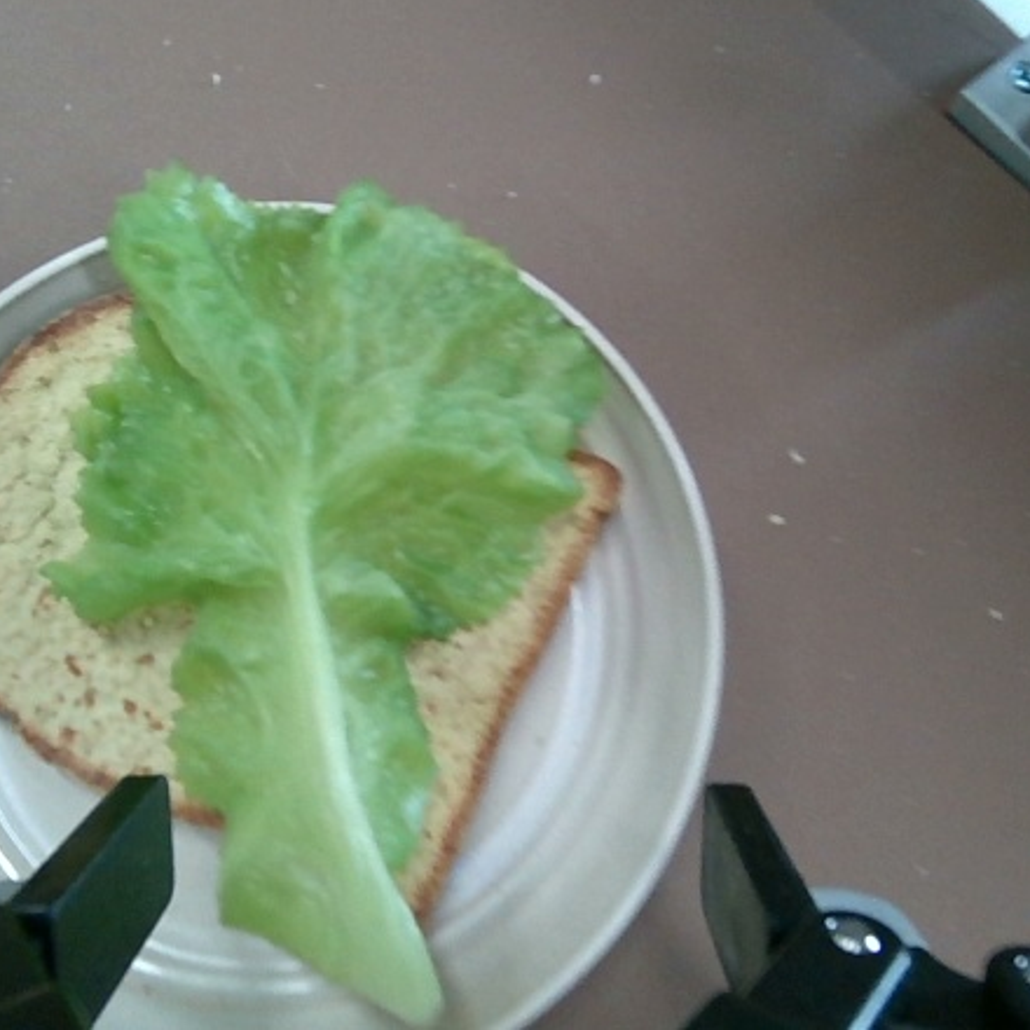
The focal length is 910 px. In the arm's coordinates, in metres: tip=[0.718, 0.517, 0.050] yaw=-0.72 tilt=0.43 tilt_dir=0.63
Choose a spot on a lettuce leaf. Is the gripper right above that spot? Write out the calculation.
Lettuce leaf: pixel (328, 438)
Where the gripper would land: (439, 796)
Gap right in the picture ≈ -0.024 m
Gap up in the picture ≈ 0.071 m
Picture right, in the arm's axes = (cos(yaw), sin(yaw)) = (cos(-0.72), sin(-0.72)) = (0.752, -0.659)
Picture up, in the arm's axes = (-sin(yaw), cos(yaw)) = (0.659, 0.752)
Move = gap right · picture right + gap up · picture up = -0.024 · (0.752, -0.659) + 0.071 · (0.659, 0.752) = (0.029, 0.069) m
Target = tip + move = (0.718, 0.517) + (0.029, 0.069) = (0.747, 0.586) m
Length of the move = √(0.029² + 0.069²) = 0.075 m
Lined up (within 0.02 m)? 0.075 ≥ 0.02, so no
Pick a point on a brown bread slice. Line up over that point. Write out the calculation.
Brown bread slice: pixel (85, 691)
Where the gripper would land: (439, 796)
Gap right in the picture ≈ -0.075 m
Gap up in the picture ≈ 0.022 m
Picture right, in the arm's axes = (cos(yaw), sin(yaw)) = (cos(-0.72), sin(-0.72)) = (0.752, -0.659)
Picture up, in the arm's axes = (-sin(yaw), cos(yaw)) = (0.659, 0.752)
Move = gap right · picture right + gap up · picture up = -0.075 · (0.752, -0.659) + 0.022 · (0.659, 0.752) = (-0.042, 0.066) m
Target = tip + move = (0.718, 0.517) + (-0.042, 0.066) = (0.676, 0.583) m
Length of the move = √((-0.042)² + 0.066²) = 0.078 m
Lined up before the move (within 0.02 m)? 0.078 ≥ 0.02, so no
